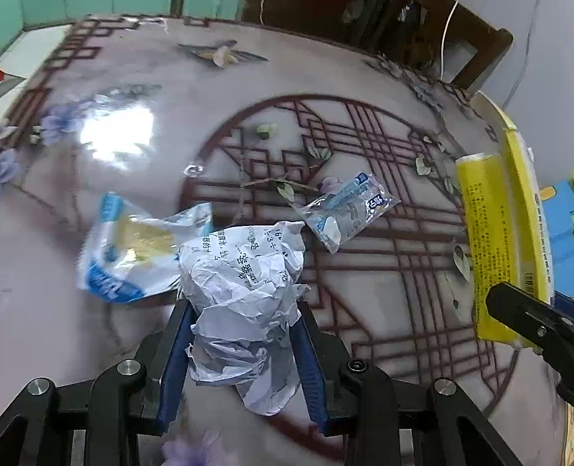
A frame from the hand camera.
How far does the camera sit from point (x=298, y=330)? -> The camera is 4.2 inches from point (x=298, y=330).
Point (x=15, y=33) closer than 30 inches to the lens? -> Nope
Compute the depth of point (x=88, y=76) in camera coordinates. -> I'd say 11.3 inches.
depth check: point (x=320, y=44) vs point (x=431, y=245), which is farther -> It's point (x=320, y=44).
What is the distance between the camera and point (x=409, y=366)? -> 9.1 inches, roughly.
